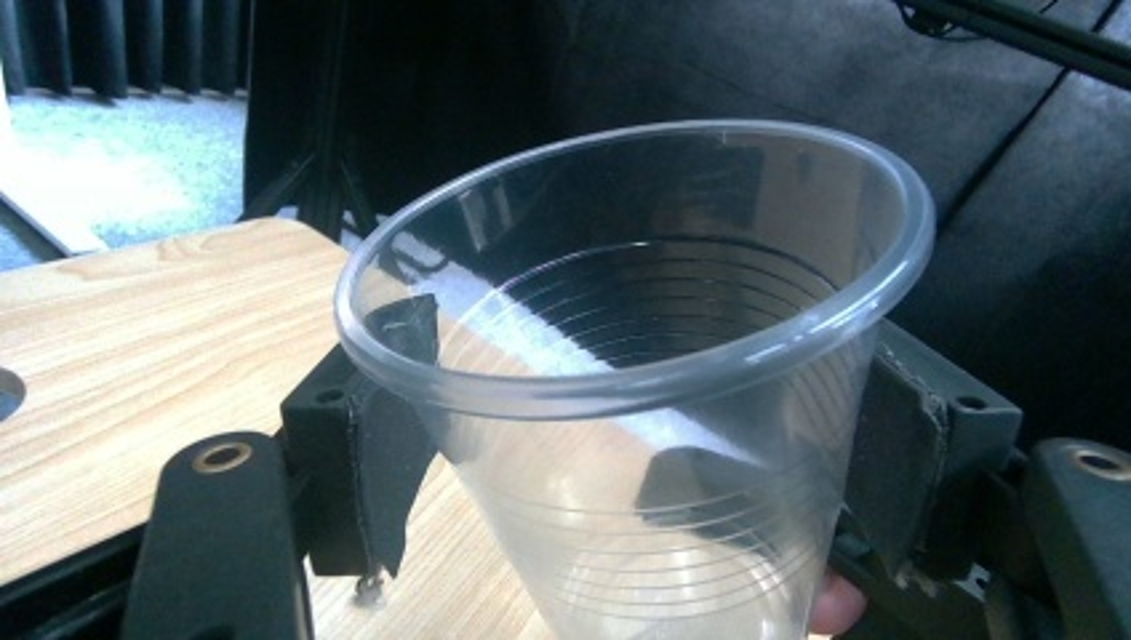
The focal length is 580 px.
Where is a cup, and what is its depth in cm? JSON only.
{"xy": [614, 305], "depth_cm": 14.9}
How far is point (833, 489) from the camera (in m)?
0.080
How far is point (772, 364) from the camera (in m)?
0.058
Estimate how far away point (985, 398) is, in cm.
7.3
